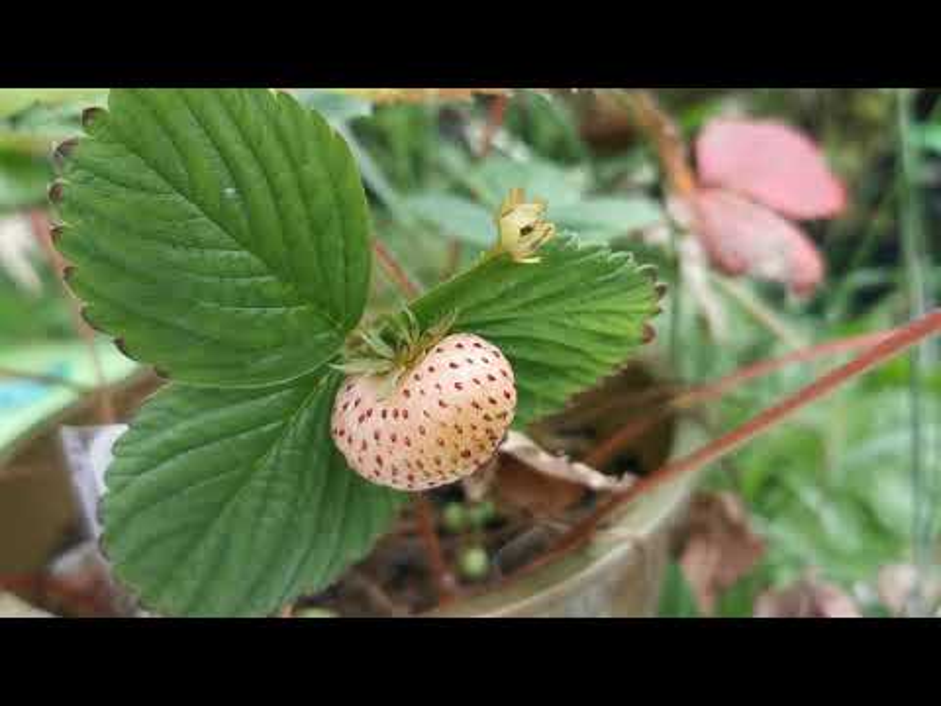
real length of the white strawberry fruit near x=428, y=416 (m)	0.026
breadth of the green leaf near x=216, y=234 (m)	0.045
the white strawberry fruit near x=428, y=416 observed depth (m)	0.233
